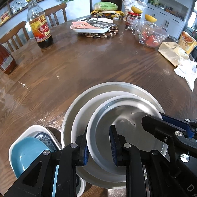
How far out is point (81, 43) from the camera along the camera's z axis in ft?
0.91

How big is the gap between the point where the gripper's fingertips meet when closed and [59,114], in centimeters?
9.2

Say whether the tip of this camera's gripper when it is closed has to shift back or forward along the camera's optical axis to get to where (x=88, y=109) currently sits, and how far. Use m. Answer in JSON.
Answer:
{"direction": "back", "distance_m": 0.019}

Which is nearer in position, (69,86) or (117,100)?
(117,100)

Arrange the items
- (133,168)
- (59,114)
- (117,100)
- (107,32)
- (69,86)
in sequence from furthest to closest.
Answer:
(107,32)
(69,86)
(59,114)
(117,100)
(133,168)

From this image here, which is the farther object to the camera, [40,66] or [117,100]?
[40,66]

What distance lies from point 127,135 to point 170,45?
0.33 meters

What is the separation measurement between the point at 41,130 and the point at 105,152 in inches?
4.76

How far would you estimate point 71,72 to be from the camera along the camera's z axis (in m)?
0.22

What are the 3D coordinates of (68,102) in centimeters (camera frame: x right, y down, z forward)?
(-6.1, 0.8, 18.1)

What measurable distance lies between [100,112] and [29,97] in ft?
0.66

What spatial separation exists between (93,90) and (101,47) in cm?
20.4

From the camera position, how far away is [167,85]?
0.652 feet

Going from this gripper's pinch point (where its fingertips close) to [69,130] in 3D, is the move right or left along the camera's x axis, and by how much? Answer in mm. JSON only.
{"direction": "left", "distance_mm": 39}

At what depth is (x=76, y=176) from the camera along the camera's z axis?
0.11 meters

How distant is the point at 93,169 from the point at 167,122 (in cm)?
10.0

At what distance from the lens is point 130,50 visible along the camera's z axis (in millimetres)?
257

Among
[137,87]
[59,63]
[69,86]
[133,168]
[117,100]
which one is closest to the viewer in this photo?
[133,168]

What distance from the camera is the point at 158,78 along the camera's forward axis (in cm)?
20.8

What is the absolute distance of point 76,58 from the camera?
24.0 centimetres

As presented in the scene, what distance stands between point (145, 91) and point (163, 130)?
6.7 cm

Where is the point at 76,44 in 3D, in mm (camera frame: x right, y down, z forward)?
(-75, -185, 274)

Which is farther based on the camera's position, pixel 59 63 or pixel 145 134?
pixel 59 63

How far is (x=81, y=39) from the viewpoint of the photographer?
0.953 ft

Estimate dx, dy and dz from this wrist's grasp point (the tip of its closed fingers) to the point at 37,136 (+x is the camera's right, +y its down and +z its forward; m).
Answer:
(-0.123, 0.029, 0.012)

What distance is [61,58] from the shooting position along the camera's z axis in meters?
0.24

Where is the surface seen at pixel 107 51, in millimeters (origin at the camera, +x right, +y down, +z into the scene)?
(27, -138, 250)
